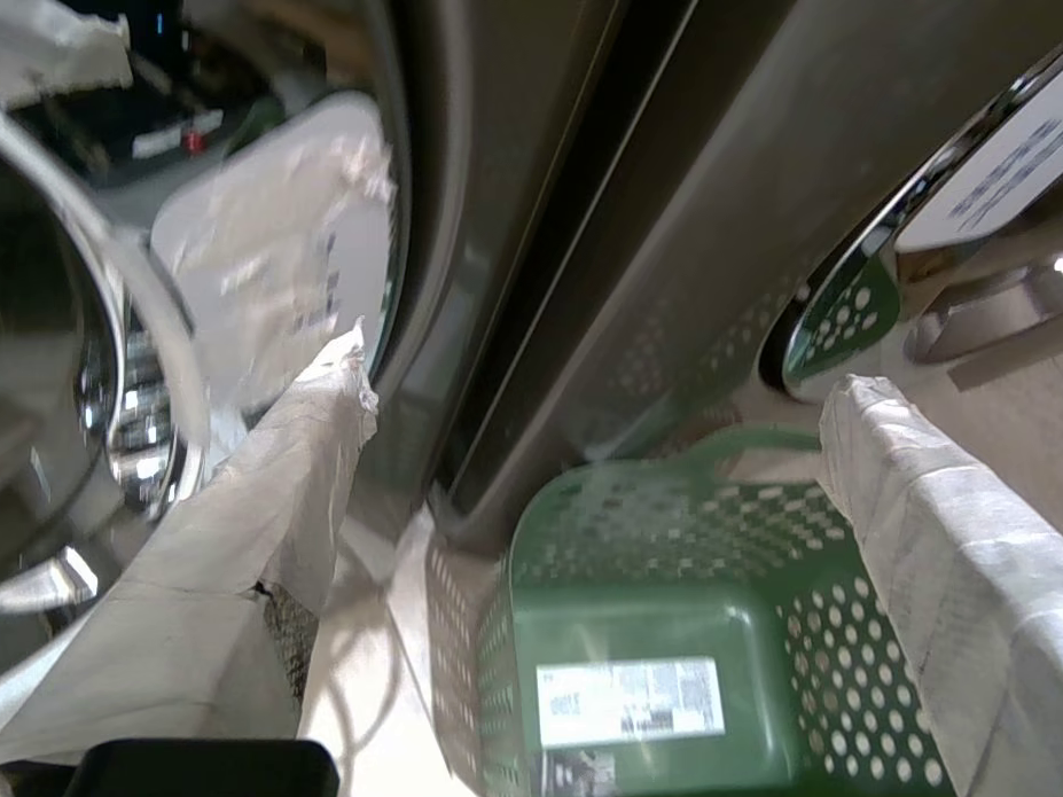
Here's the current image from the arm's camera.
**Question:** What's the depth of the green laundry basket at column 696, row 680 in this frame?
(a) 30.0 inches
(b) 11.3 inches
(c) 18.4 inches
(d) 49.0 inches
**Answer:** (a)

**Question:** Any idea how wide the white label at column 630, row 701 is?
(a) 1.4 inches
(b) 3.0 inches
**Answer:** (b)

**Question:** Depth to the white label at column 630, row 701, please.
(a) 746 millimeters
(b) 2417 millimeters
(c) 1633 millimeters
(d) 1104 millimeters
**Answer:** (a)

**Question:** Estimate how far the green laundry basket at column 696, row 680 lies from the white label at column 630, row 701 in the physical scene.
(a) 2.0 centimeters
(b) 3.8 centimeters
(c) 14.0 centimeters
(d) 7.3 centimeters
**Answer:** (d)

